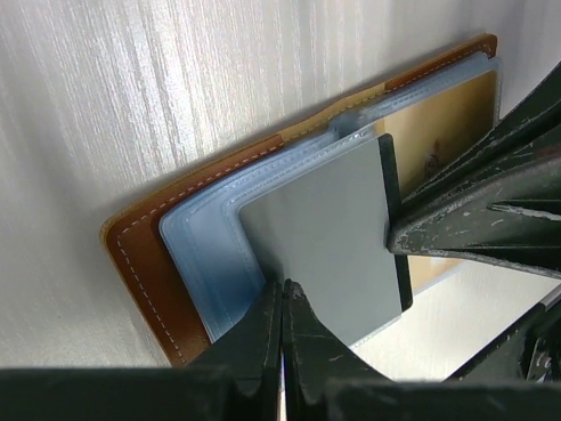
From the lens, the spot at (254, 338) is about 93 mm away.
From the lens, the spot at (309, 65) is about 132 mm away.
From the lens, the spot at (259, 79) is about 124 mm away.
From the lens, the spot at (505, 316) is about 304 mm away.
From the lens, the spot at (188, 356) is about 135 mm away.
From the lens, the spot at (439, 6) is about 154 mm away.
